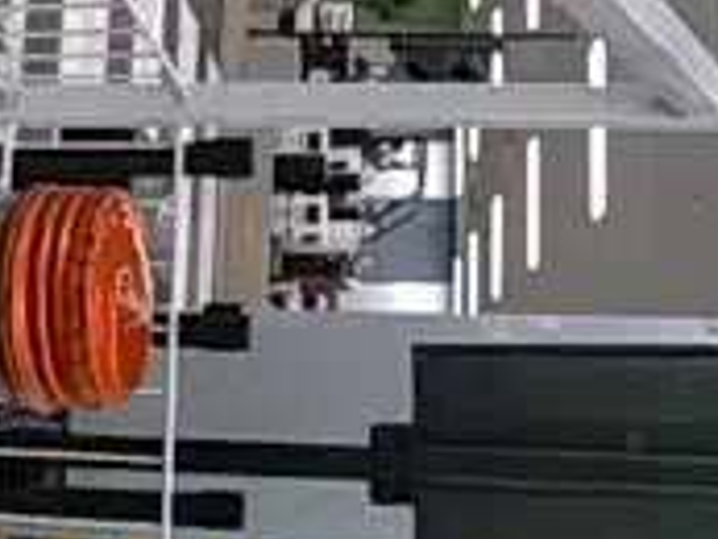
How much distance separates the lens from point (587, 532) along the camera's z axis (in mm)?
1312

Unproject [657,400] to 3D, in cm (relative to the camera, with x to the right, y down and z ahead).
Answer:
(40.9, 18.4, 133.1)

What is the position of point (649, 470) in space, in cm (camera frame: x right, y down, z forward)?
(39.2, 27.8, 130.8)

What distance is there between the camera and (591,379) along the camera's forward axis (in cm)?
133.7

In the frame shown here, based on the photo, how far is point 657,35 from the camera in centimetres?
28.5

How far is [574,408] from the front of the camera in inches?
52.47

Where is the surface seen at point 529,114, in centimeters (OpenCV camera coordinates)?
(6.8, -6.4, 38.6)

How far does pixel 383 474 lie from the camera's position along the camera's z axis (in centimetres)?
124.1

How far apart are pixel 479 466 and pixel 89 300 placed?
1.180m

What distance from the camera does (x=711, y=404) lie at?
132.9 centimetres

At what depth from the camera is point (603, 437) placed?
4.346 ft

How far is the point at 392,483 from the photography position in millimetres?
1246

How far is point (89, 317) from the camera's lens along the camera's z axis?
0.133 metres
